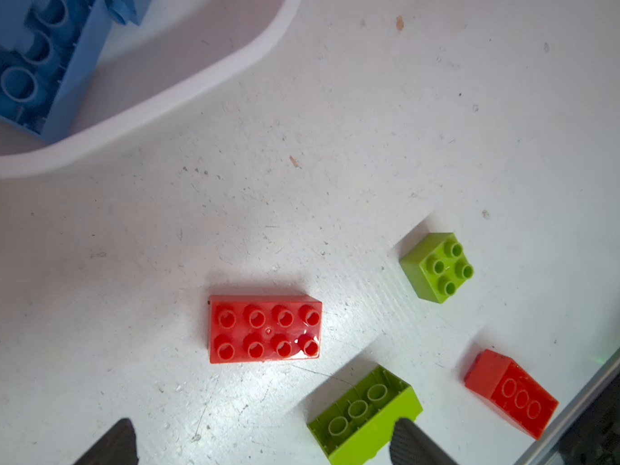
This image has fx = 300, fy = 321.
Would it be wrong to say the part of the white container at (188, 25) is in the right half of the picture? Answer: Yes.
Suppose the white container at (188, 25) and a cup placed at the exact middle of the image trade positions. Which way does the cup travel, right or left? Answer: Left.
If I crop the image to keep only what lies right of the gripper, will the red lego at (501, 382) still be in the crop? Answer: Yes.
